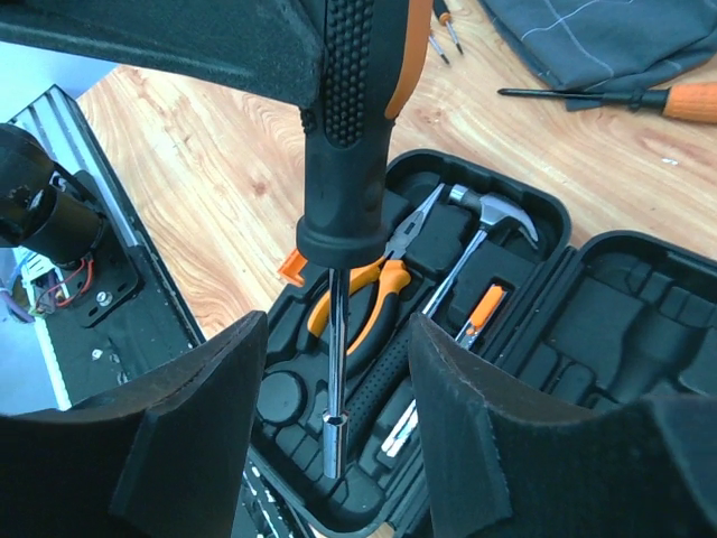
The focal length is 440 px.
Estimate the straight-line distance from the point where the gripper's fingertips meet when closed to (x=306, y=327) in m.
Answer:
0.166

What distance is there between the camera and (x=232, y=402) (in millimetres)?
111

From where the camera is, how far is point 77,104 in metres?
0.578

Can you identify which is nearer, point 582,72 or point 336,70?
point 336,70

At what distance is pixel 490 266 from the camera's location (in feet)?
0.941

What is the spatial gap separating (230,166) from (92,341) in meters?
0.209

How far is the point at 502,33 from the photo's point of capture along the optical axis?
0.390 metres

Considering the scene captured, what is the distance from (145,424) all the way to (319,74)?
0.221 ft

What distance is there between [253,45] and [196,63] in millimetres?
14

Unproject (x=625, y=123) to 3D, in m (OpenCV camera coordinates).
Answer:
(0.205, -0.108, 0.328)

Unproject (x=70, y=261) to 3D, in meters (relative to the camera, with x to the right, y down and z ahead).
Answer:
(-0.278, -0.004, 0.421)

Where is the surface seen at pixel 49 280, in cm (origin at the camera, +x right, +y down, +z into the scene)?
(-31.8, 1.5, 44.9)

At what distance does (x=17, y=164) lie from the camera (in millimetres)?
341

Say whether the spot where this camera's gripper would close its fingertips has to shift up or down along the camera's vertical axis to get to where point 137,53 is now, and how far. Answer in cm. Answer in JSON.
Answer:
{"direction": "up", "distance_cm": 6.2}

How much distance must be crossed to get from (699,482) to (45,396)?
482 mm

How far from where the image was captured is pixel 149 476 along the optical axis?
67 mm

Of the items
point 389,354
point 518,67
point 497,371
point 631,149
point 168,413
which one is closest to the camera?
point 168,413

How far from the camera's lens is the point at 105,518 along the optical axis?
0.061 meters

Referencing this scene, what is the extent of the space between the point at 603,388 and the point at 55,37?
0.285 m

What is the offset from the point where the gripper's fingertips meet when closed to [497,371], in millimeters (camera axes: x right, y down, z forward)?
(37, 3, -55)

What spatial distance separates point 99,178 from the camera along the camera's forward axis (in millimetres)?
489

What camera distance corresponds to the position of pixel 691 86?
299mm

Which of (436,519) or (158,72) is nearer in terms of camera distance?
(436,519)

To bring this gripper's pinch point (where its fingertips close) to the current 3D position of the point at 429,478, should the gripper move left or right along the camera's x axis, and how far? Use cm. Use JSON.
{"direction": "right", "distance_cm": 2.6}

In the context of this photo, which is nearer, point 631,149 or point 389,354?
point 389,354

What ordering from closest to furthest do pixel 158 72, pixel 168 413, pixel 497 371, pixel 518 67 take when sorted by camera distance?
pixel 168 413
pixel 497 371
pixel 518 67
pixel 158 72

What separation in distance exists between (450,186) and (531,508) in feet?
0.966
